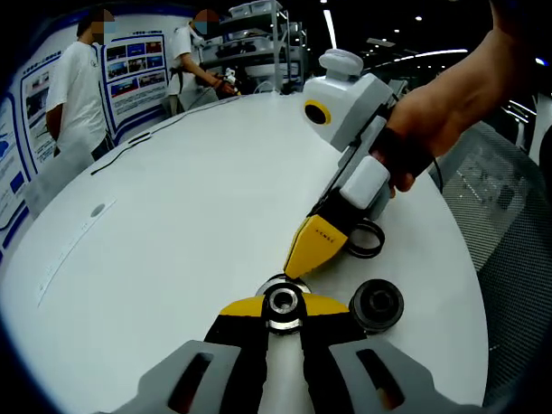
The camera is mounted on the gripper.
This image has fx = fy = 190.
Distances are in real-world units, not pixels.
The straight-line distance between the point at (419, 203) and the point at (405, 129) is 15.5 cm.
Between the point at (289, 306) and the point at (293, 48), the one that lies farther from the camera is the point at (293, 48).
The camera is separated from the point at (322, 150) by 36.0 cm.
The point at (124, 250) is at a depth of 18.3 cm.
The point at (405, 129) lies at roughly 11.6 cm from the camera.
